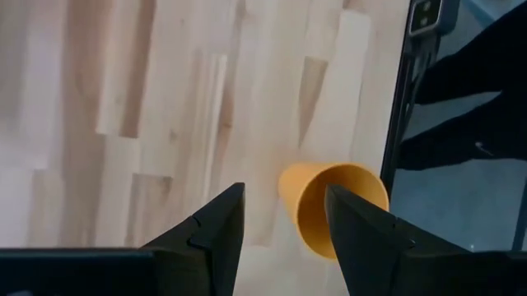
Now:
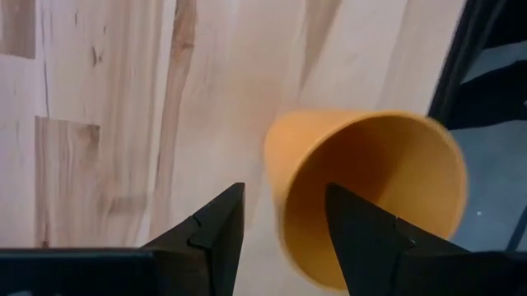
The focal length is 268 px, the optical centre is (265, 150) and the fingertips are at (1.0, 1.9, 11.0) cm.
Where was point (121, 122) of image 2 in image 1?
[185, 175]
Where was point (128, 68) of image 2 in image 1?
[191, 142]
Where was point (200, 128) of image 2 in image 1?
[235, 177]
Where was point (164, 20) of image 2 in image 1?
[214, 112]
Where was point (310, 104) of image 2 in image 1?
[305, 158]
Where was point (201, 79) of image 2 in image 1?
[236, 146]
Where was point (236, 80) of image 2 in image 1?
[258, 145]
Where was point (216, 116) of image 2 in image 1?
[246, 169]
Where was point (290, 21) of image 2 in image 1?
[289, 107]
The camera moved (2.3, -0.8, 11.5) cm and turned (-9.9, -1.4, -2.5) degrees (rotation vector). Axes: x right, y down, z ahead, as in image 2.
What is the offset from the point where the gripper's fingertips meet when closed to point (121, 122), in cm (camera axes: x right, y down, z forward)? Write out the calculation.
Match in image 1: (185, 175)
Lens distortion: small
With the camera's turn undone = (185, 175) rotated by (9.9, 1.4, 2.5) degrees = (192, 125)
Disparity in x = 192 - 121 = 71 px
Pixels from centre = 192 - 265 = -73 px
Depth = (focal length * move right - pixels from centre * move ahead) / disparity = (268 * 2.3 - (-73) * 11.5) / 71 = (616.4 - (-839.5)) / 71 = 1455.9 / 71 = 20.5 cm
Right of the camera = (x - centre x) * depth / focal length = (121 - 265) * 20.5 / 268 = -11.0 cm
Down from the camera = (y - centre y) * depth / focal length = (122 - 150) * 20.5 / 268 = -2.1 cm
From the fingertips = (right, down, depth) - fingertips = (-11.0, -2.1, 20.5) - (1.0, 1.9, 11.0) = (-12.0, -4.0, 9.5) cm
Between the fingers? no
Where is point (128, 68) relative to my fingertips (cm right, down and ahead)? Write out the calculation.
Match in image 1: (191, 142)
Lens distortion: small
With the camera's turn undone = (191, 142) rotated by (9.9, 1.4, 2.5) degrees = (198, 92)
Disparity in x = 198 - 128 = 70 px
Pixels from centre = 198 - 265 = -67 px
Depth = (focal length * move right - pixels from centre * move ahead) / disparity = (268 * 2.3 - (-67) * 11.5) / 70 = (616.4 - (-770.5)) / 70 = 1386.9 / 70 = 19.8 cm
Right of the camera = (x - centre x) * depth / focal length = (128 - 265) * 19.8 / 268 = -10.1 cm
Down from the camera = (y - centre y) * depth / focal length = (68 - 150) * 19.8 / 268 = -6.1 cm
From the fingertips = (right, down, depth) - fingertips = (-10.1, -6.1, 19.8) - (1.0, 1.9, 11.0) = (-11.1, -8.0, 8.8) cm
Between the fingers? no
